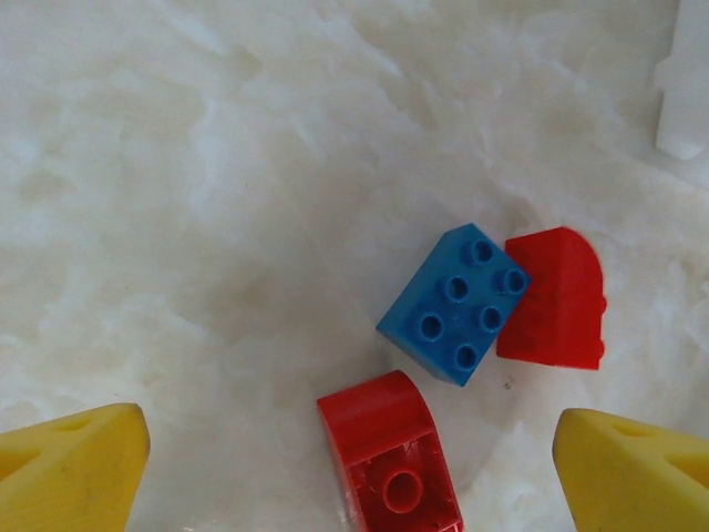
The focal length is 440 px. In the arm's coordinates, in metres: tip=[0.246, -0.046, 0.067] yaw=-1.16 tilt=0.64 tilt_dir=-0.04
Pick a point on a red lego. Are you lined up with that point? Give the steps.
Red lego: pixel (388, 467)
Spot straight below the gripper: (297, 387)
Offset right in the picture: about 0.025 m
Offset up in the picture: about -0.023 m
Picture right, in the arm's axes = (cos(yaw), sin(yaw)) = (cos(-1.16), sin(-1.16)) = (0.399, -0.917)
Picture up, in the arm's axes = (-sin(yaw), cos(yaw)) = (0.917, 0.399)
Move = offset right * picture right + offset up * picture up = 0.025 * (0.399, -0.917) + (-0.023) * (0.917, 0.399) = (-0.011, -0.032) m
Goal = tip + move = (0.246, -0.046) + (-0.011, -0.032) = (0.235, -0.078) m
Distance to move = sqrt((-0.011)^2 + (-0.032)^2) = 0.034 m
Lined up (within 0.02 m)? 0.034 >= 0.02, so no
